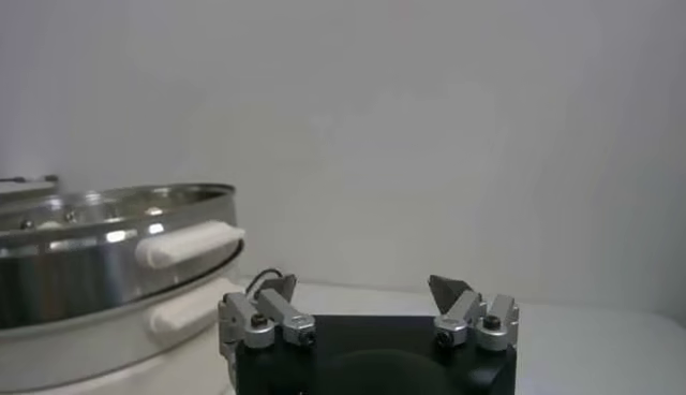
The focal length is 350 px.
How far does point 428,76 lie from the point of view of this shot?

Close to 54.4 cm.

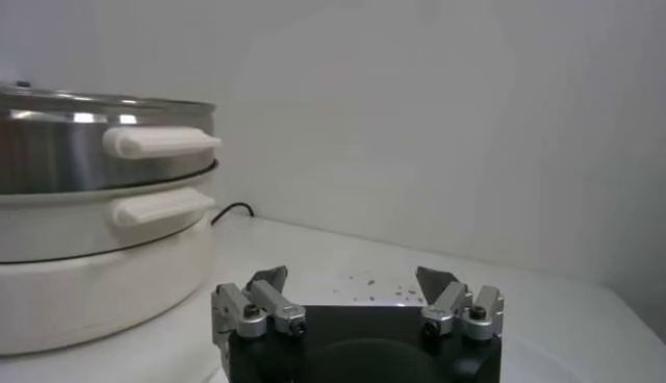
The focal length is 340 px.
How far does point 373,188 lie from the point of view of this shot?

Close to 60.2 cm.

